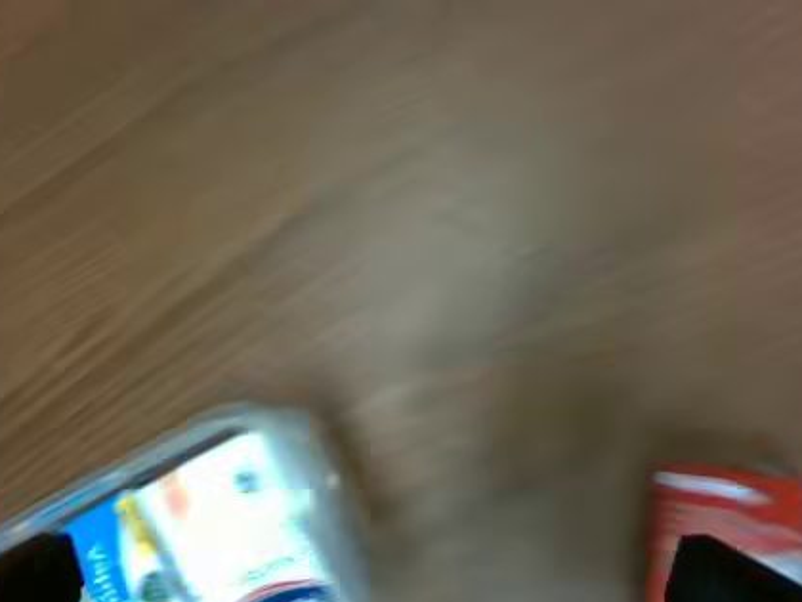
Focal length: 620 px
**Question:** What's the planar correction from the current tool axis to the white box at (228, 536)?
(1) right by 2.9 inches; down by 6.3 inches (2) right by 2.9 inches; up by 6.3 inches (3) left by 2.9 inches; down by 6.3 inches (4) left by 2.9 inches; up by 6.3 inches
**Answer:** (3)

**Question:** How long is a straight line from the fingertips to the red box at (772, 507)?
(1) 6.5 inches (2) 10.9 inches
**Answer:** (2)

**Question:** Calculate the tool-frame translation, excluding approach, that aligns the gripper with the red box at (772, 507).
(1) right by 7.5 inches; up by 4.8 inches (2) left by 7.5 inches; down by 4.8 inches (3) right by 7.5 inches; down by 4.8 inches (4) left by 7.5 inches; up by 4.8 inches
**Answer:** (3)

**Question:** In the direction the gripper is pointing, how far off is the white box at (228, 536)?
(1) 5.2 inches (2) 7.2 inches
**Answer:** (2)

